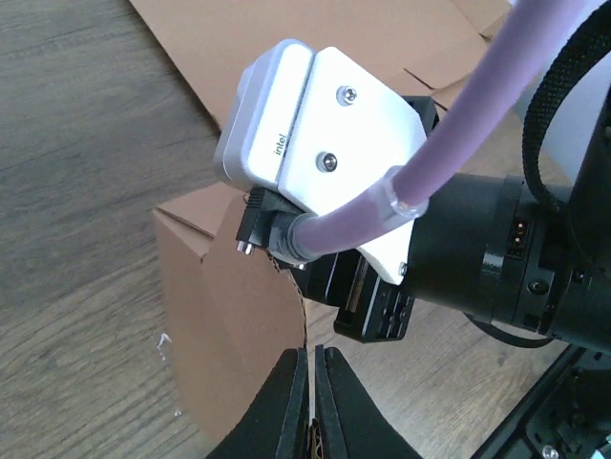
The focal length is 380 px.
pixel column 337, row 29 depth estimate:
53.5 cm
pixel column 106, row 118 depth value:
39.5 cm
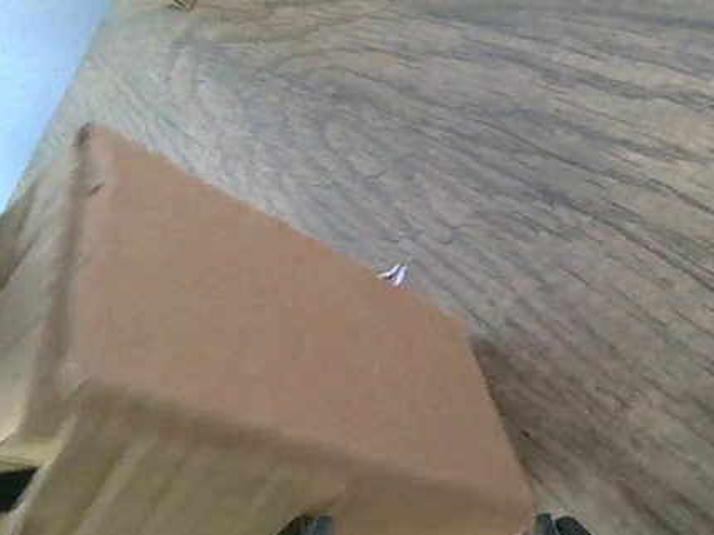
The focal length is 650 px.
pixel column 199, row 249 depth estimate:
10.4 cm
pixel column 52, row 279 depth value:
8.9 cm
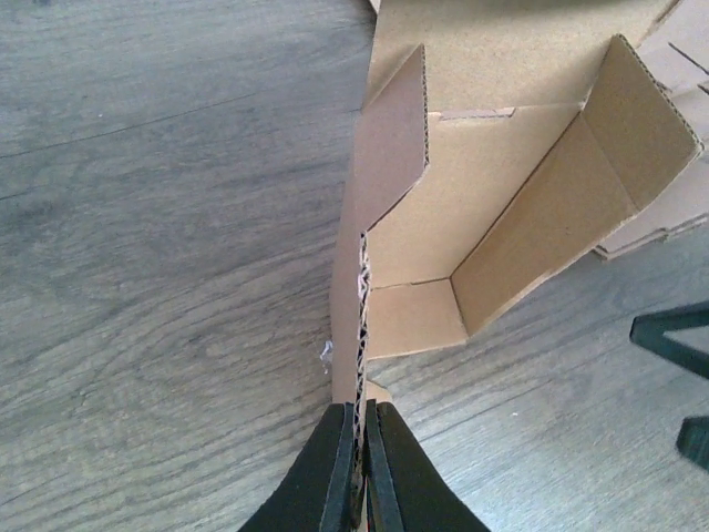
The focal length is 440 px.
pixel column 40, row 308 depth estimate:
28.4 cm
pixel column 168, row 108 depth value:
34.3 cm
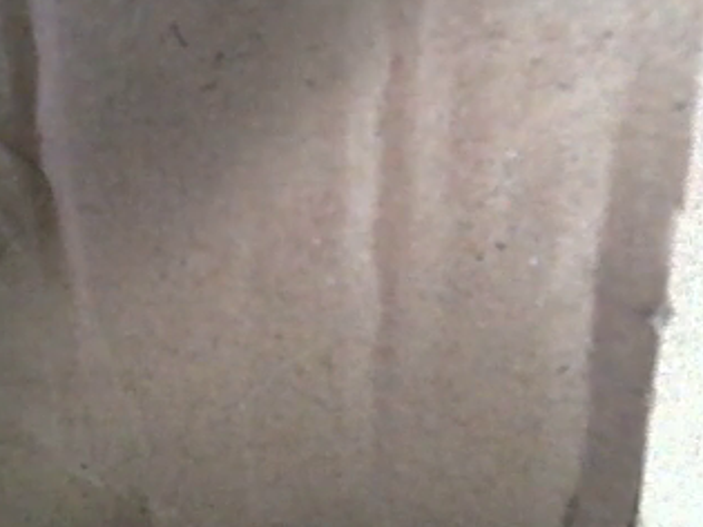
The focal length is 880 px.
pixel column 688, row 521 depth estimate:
16.3 cm
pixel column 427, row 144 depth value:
4.6 cm
